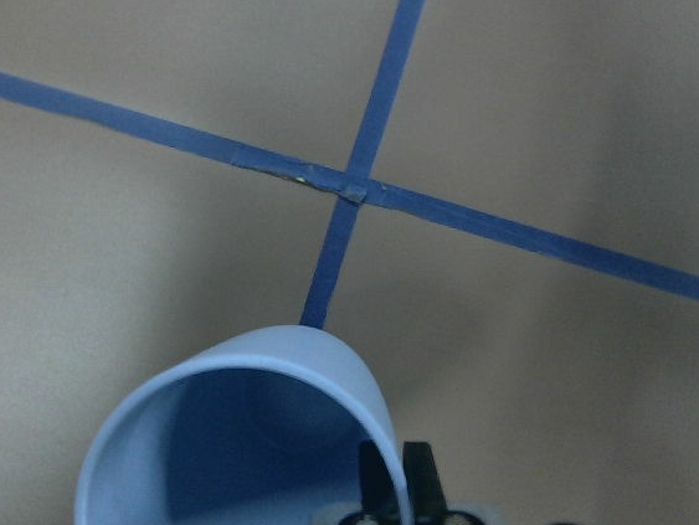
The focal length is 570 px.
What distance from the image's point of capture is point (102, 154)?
224mm

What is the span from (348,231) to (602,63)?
12.3 centimetres

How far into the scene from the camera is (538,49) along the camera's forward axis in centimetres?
23.1

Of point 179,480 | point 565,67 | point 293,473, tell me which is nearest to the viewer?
point 179,480

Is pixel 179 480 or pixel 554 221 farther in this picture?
pixel 554 221

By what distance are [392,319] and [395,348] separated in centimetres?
1.2

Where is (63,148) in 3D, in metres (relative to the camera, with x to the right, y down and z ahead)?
(-0.111, -0.044, 0.223)

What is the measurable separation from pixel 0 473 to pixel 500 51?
0.262 m

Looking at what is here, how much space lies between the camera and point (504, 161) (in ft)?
0.761

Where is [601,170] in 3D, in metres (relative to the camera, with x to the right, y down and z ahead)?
(0.103, -0.038, 0.234)

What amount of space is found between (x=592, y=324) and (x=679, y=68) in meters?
0.110

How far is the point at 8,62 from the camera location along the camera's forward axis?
0.722 feet

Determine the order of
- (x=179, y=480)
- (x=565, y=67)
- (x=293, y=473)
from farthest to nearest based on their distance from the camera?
(x=565, y=67)
(x=293, y=473)
(x=179, y=480)

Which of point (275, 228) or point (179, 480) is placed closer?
point (179, 480)

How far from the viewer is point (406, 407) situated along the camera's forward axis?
0.235 metres

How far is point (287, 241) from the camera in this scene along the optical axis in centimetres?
22.9

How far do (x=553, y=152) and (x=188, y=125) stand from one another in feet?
0.479

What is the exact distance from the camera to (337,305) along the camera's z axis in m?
0.231

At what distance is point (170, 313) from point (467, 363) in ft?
0.399

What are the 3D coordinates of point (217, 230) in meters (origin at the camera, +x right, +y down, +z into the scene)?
(-0.052, -0.013, 0.228)

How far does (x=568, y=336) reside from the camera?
0.237m

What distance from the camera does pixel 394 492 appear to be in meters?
0.133
